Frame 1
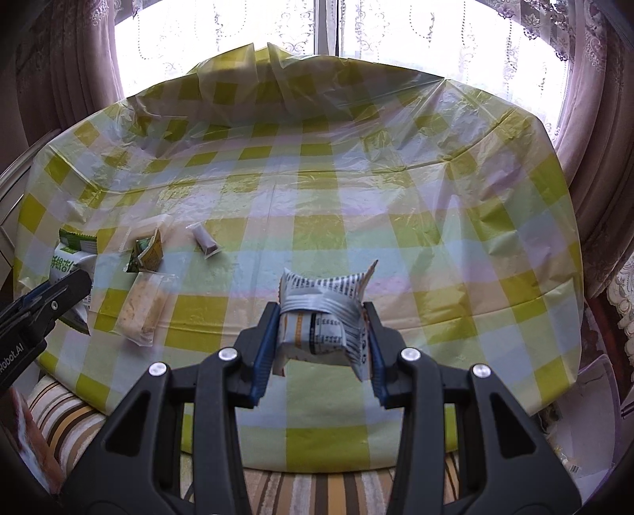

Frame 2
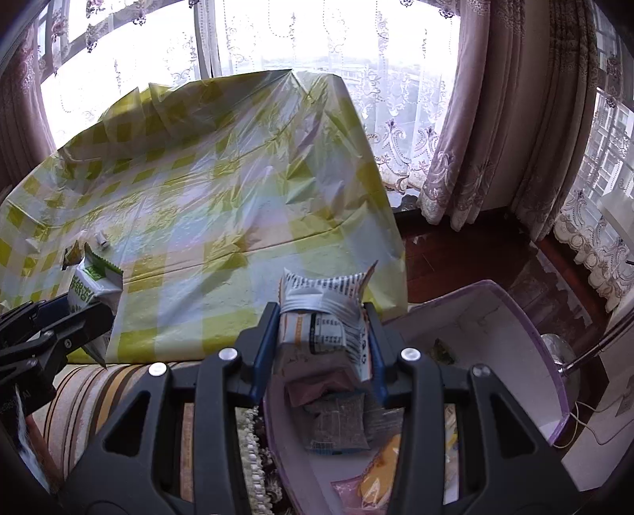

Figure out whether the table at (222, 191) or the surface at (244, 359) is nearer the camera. The surface at (244, 359)
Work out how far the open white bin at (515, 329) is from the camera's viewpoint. 23.5 cm
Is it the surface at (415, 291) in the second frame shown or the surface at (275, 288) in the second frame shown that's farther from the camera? The surface at (415, 291) in the second frame shown
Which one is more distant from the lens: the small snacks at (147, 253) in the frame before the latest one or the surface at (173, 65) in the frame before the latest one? The surface at (173, 65) in the frame before the latest one
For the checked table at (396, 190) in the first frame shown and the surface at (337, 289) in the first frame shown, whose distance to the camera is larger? The checked table at (396, 190) in the first frame shown
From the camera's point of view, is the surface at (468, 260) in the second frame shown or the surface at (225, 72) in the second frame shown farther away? The surface at (468, 260) in the second frame shown
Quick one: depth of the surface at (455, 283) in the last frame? 101.9 cm
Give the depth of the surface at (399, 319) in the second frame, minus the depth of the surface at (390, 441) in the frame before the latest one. 12.2 cm
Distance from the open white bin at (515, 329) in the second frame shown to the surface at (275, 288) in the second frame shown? 31.4 cm
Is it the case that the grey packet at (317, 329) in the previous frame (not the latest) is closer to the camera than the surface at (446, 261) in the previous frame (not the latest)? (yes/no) Yes
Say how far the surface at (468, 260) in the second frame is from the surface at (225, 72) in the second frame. 137.4 cm
